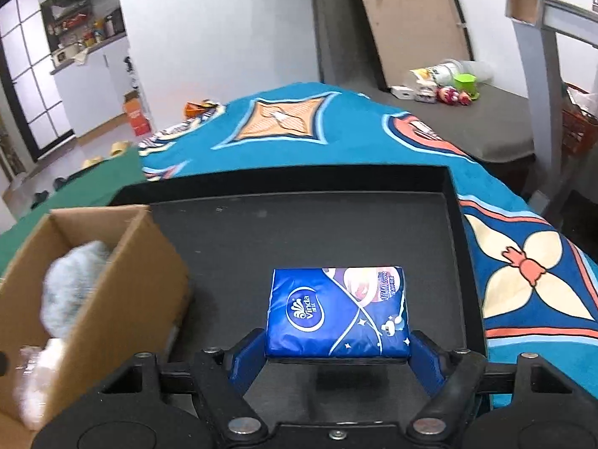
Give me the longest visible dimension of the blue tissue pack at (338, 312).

6cm.

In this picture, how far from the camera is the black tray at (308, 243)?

28cm.

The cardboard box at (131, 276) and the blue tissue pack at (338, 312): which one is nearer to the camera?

The blue tissue pack.

